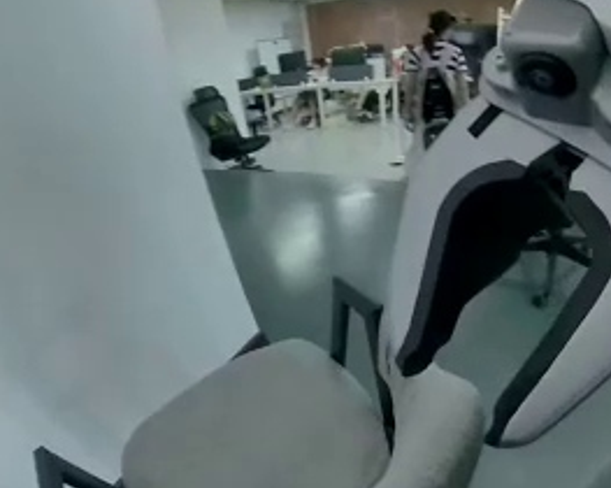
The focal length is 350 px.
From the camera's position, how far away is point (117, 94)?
0.76 meters

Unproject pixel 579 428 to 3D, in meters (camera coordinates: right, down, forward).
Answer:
(0.800, 0.496, 0.728)

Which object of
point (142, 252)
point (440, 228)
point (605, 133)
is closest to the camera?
point (605, 133)

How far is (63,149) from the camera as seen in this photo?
2.251 feet

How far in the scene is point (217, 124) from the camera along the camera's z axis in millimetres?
3468

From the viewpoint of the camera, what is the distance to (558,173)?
0.350 ft

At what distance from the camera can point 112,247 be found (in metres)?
0.80

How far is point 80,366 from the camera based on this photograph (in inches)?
29.29

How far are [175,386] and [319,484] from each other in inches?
28.41

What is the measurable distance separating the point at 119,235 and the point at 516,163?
0.87m

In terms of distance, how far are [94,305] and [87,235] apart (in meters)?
0.16

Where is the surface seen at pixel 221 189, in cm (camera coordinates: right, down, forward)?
(-69.2, -46.4, 301.1)

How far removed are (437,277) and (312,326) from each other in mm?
1279

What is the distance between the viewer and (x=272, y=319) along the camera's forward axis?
1.45 meters

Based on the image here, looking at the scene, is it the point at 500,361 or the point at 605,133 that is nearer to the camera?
the point at 605,133

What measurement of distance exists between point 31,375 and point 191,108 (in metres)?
3.19

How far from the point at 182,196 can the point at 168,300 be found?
0.928 ft

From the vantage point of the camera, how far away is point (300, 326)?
4.534 feet

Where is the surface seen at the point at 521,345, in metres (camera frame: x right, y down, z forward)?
(0.793, 0.338, 1.095)

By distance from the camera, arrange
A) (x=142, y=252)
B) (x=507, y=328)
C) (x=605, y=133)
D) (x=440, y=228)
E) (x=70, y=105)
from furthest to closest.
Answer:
(x=507, y=328) → (x=142, y=252) → (x=70, y=105) → (x=440, y=228) → (x=605, y=133)

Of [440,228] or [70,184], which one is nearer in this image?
[440,228]

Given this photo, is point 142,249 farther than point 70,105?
Yes

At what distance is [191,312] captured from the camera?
102.3cm
